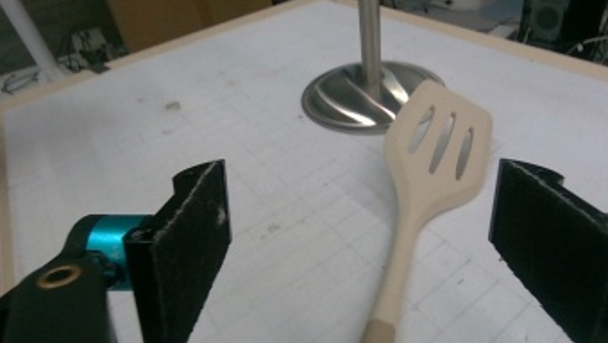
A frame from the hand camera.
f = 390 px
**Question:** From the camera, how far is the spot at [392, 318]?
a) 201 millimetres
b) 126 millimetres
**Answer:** a)

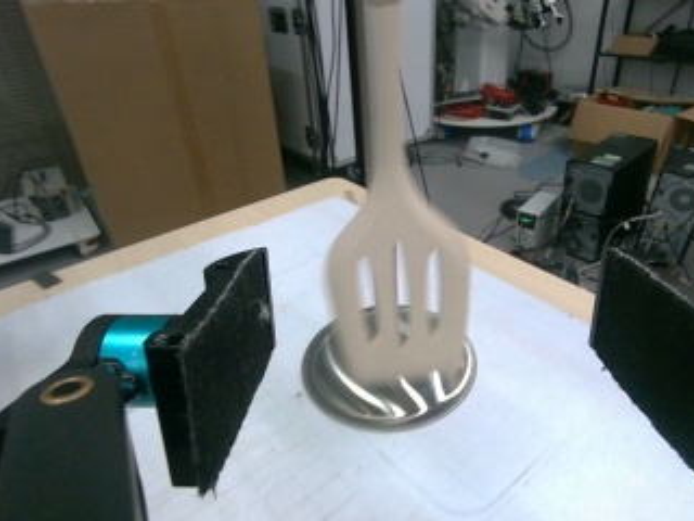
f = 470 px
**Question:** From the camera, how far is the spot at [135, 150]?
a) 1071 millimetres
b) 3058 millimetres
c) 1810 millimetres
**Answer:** c)

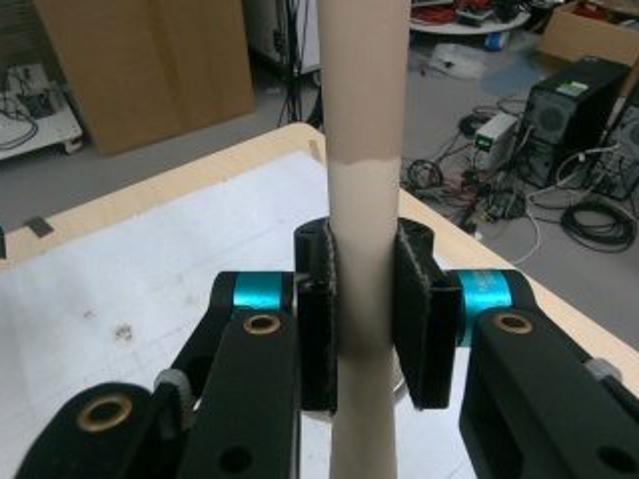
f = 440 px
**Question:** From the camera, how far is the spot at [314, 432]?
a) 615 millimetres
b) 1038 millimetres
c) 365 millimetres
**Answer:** c)

